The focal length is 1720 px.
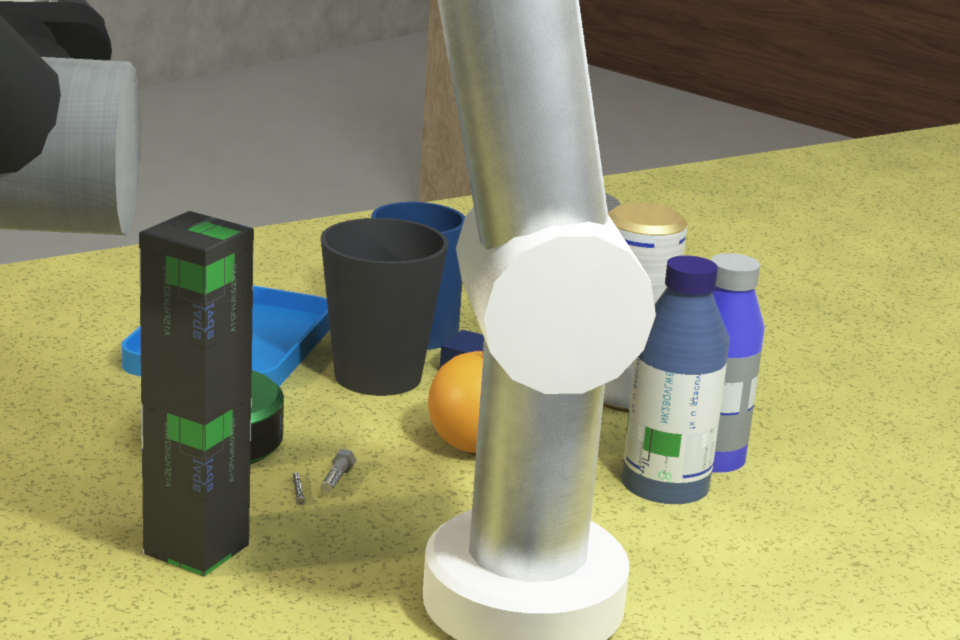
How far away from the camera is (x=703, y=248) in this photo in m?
1.460

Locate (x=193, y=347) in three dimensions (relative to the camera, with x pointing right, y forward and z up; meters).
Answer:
(-0.147, 0.884, -0.014)

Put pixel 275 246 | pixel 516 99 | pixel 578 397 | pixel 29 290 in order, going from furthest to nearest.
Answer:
pixel 275 246 > pixel 29 290 > pixel 578 397 > pixel 516 99

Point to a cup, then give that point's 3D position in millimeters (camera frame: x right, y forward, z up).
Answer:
(381, 301), at (-64, 1119, 12)

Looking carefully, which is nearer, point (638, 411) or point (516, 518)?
point (516, 518)

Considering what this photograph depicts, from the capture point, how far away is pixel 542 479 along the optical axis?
863 mm

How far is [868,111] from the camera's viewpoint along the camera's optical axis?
161.73 inches

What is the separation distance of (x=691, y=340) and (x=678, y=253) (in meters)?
0.127

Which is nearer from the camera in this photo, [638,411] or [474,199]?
[474,199]

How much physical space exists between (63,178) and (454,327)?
476mm

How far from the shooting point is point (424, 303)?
1.135 metres

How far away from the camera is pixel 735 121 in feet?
13.846

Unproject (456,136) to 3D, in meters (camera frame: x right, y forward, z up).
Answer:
(-0.044, 3.252, 0.347)

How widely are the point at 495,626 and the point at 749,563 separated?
186 millimetres

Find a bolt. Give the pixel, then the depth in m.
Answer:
(338, 469), 1.038 m

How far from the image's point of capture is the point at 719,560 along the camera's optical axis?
987mm

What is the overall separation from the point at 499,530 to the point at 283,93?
3.405 m

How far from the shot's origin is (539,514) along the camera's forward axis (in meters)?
0.871

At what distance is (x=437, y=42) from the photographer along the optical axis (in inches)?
128.13
